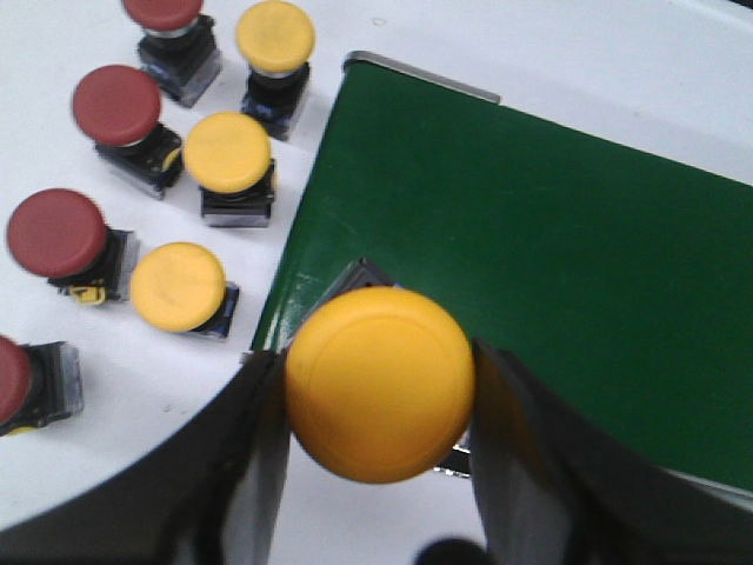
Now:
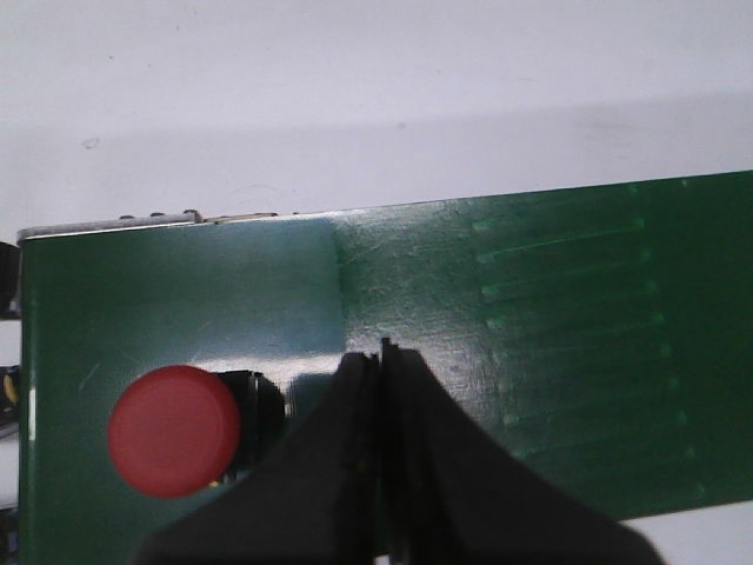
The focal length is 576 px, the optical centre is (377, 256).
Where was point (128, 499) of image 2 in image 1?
hidden
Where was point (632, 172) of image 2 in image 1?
out of view
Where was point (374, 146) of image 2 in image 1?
[606, 122]
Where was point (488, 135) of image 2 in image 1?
[705, 153]
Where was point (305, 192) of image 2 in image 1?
hidden
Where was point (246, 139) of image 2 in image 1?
[502, 73]
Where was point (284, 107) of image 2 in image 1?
[542, 60]
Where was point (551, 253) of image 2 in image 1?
out of view
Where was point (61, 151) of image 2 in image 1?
[350, 20]
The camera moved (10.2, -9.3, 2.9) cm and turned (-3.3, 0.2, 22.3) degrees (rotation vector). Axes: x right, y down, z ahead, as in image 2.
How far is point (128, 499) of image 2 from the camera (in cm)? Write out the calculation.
In image 1: hidden, so can't triangulate
Depth by eye ≈ 23.1 cm
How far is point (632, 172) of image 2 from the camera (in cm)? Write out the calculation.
In image 1: out of view, so can't triangulate
Depth by eye ≈ 34.6 cm
